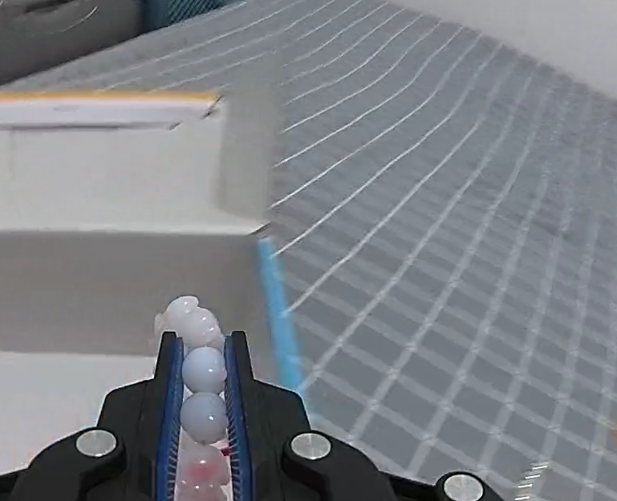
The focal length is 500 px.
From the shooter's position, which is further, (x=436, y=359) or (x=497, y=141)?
(x=497, y=141)

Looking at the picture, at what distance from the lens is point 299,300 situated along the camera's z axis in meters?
0.42

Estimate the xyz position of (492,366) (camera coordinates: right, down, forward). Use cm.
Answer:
(16.6, 10.2, 41.2)

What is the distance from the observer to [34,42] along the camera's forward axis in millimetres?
721

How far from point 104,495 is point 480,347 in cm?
41.5

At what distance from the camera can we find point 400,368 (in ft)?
1.28

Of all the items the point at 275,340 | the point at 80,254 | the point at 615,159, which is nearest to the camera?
the point at 275,340

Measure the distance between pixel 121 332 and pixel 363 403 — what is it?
0.602 feet

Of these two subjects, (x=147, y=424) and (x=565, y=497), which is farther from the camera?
(x=565, y=497)

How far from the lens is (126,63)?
30.28 inches

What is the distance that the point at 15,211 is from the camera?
1.454 ft

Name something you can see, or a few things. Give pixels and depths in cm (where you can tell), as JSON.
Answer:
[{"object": "pale pink bead bracelet", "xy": [204, 372]}, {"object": "grey checked bedsheet", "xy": [517, 226], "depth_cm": 60.7}]

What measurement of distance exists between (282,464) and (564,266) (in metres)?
0.59

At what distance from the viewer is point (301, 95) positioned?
77.2 cm

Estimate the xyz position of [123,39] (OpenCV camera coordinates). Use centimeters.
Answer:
(-36.8, -43.6, 89.8)

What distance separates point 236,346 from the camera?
0.12 meters

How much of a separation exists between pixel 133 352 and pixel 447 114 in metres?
0.69

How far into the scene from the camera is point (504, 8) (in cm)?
102.0
